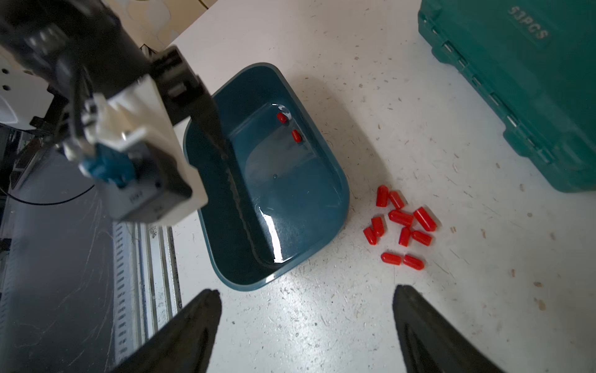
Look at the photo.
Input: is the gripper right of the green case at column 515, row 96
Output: No.
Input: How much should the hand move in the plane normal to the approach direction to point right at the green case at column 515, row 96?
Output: Right by 0.183 metres, up by 0.070 metres.
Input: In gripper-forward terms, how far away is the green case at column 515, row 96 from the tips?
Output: 0.132 metres.
